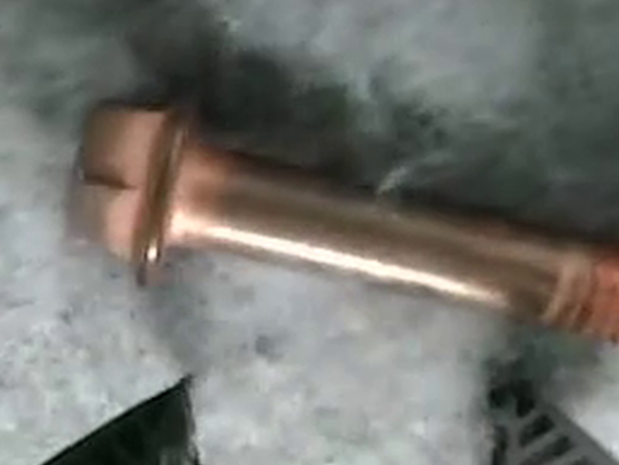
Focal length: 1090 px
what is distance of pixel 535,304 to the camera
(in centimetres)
10.4 centimetres

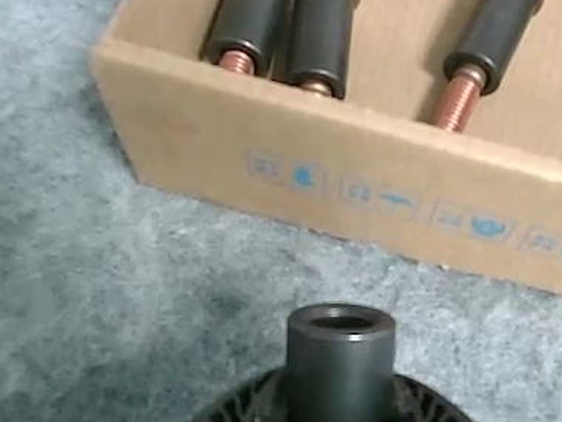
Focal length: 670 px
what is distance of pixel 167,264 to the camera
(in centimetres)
17.5 centimetres

